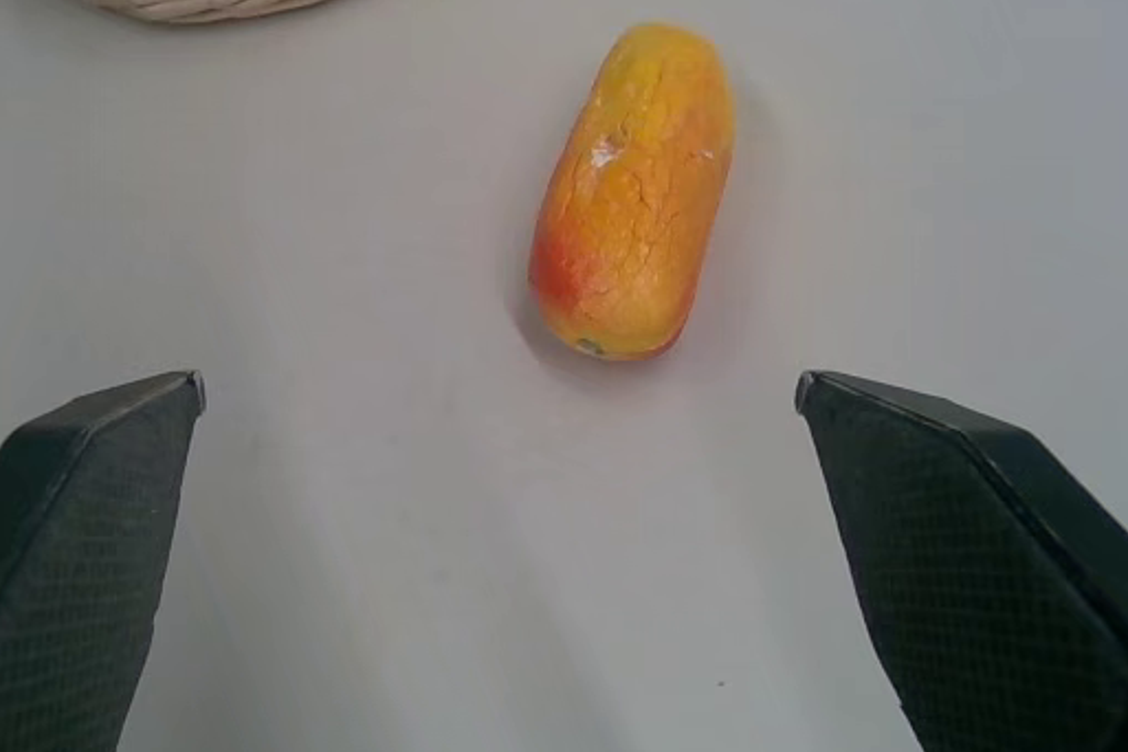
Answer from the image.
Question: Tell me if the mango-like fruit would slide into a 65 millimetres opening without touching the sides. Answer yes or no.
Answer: yes

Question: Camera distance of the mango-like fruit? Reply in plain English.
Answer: The camera sees the mango-like fruit at a depth of 227 millimetres.

